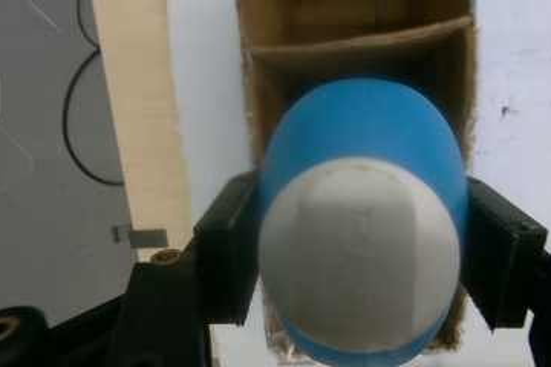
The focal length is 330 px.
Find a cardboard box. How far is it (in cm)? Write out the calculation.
Position in the image: (316, 54)
Opposite edges: (245, 82), (473, 74)
Size in pixels = sqrt((473 - 245)**2 + (82 - 74)**2) = 228 px
Real size ~ 9.8 cm
Distance from the camera = focal length * real size / size in pixels = 330 * 9.8 / 228 = 14.2 cm
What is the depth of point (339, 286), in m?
0.069
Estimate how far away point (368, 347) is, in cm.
7.0
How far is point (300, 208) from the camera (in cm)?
6.9
